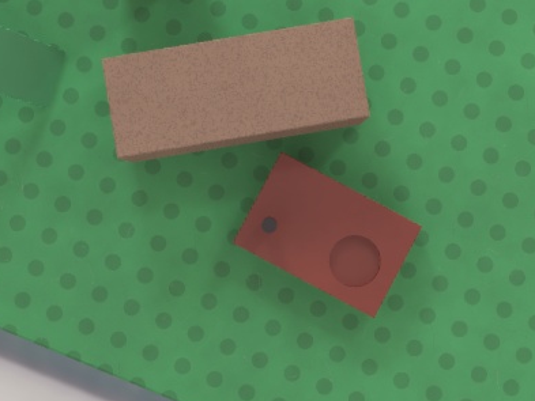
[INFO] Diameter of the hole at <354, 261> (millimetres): 34
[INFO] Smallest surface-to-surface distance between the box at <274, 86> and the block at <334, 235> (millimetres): 10
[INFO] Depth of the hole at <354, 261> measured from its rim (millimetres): 6
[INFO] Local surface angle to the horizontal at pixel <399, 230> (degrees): 0
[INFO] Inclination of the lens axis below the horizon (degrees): 90
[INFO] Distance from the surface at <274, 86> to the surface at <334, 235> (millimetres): 111
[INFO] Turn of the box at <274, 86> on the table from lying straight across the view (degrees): 9
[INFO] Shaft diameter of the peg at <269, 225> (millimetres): 10
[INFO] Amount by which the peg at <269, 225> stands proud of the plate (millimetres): 33
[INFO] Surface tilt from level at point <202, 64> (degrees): 0
